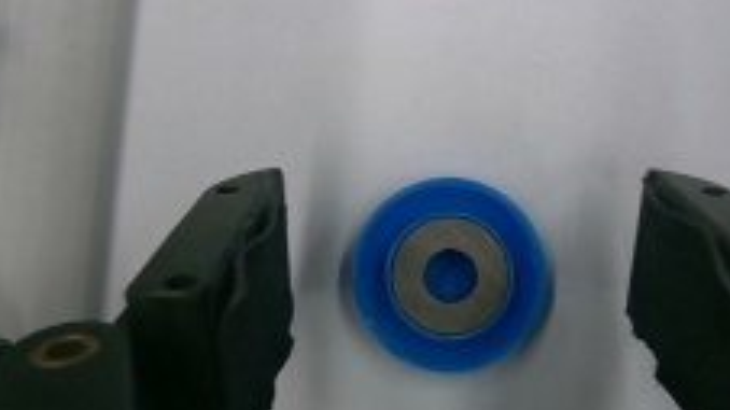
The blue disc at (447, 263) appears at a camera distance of 11 centimetres.
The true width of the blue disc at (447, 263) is 3 centimetres.
